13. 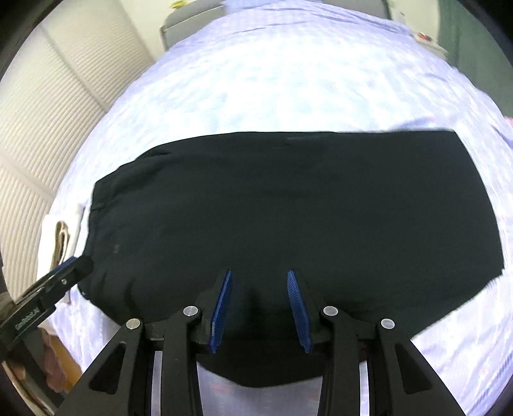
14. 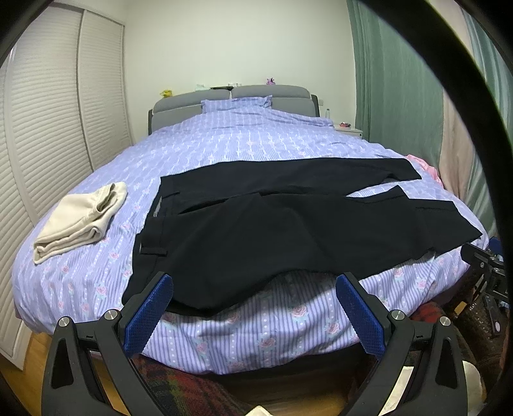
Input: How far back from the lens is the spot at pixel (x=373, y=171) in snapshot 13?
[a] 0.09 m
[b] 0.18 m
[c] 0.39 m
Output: b
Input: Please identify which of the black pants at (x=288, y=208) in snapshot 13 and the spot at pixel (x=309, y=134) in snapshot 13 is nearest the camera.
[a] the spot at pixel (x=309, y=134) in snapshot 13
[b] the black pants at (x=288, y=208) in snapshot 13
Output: b
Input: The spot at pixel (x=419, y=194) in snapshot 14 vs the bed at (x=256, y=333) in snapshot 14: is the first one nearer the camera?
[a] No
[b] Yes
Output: a
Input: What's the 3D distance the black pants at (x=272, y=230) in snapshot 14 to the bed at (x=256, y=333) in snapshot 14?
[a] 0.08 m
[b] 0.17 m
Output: b
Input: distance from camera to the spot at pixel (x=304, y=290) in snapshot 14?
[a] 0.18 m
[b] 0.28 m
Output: b
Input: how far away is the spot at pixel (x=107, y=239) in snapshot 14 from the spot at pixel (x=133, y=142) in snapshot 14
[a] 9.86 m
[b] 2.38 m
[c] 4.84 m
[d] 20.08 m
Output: b
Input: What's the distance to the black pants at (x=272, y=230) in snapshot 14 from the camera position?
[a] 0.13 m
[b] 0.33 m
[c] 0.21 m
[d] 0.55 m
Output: b
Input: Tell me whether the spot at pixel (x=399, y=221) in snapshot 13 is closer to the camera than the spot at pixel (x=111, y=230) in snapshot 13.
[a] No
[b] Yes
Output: b
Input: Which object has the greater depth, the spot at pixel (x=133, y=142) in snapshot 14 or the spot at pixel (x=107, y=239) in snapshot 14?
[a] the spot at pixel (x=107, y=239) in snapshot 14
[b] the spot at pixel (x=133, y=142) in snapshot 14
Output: b
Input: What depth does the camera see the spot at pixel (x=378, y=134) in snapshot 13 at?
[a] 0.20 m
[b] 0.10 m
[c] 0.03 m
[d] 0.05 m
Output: a
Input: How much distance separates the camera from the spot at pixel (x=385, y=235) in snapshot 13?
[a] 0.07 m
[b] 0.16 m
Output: b
